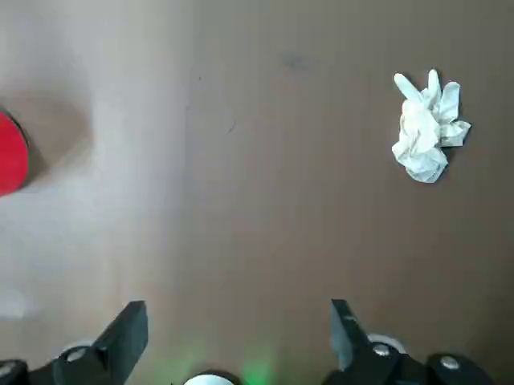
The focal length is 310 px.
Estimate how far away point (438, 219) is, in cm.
57.5
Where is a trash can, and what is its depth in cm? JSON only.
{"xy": [10, 153], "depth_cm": 53.7}
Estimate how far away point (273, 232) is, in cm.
60.2
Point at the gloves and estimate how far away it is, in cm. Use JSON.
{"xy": [426, 133], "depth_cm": 50.9}
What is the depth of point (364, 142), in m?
0.55
